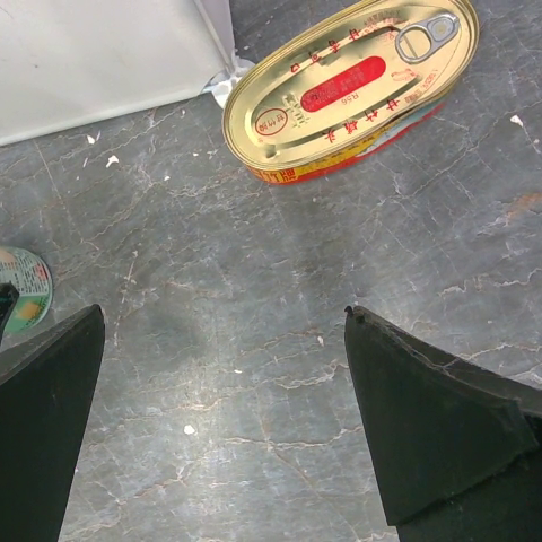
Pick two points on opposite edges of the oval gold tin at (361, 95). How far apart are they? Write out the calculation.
Actual size: about 7.9 cm
Edges: (318, 24), (390, 141)
Size in the image = sqrt((390 - 318)^2 + (141 - 24)^2) = 137 px
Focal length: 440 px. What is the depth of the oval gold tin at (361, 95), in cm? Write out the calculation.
Depth = focal length * actual size / size in the image = 440 * 7.9 / 137 = 25.4 cm
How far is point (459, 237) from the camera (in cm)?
26.9
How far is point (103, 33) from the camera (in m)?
0.223
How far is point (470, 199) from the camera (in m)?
0.268
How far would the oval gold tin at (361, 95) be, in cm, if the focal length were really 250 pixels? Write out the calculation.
Depth = focal length * actual size / size in the image = 250 * 7.9 / 137 = 14.4 cm
